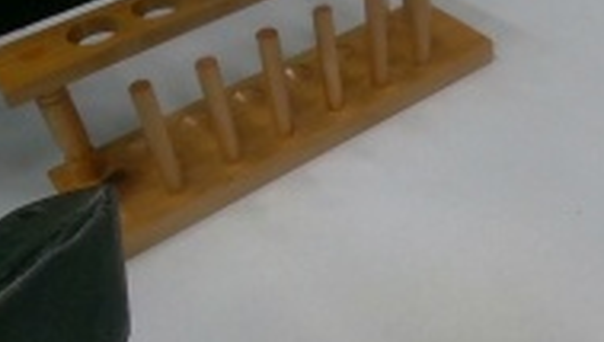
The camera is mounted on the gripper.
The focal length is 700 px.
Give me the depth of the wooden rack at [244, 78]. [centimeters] 42.1
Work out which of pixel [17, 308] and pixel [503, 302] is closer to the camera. pixel [17, 308]
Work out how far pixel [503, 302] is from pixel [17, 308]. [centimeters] 23.9
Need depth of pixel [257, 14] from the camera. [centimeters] 47.2
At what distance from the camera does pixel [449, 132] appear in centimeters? 35.8
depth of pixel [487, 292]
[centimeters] 28.2
